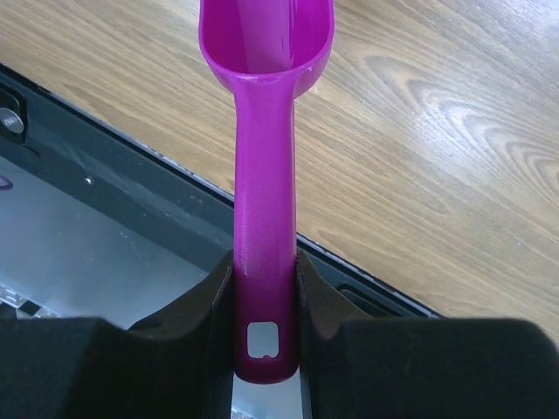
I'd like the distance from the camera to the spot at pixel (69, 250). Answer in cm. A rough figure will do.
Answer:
Maybe 52 centimeters.
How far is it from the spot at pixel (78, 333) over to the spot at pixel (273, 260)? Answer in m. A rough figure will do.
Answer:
It's about 0.09 meters.
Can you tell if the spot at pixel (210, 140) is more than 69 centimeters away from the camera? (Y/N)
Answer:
N
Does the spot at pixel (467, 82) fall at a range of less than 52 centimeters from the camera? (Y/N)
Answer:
Y
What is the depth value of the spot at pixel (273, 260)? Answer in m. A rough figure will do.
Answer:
Depth: 0.12 meters.
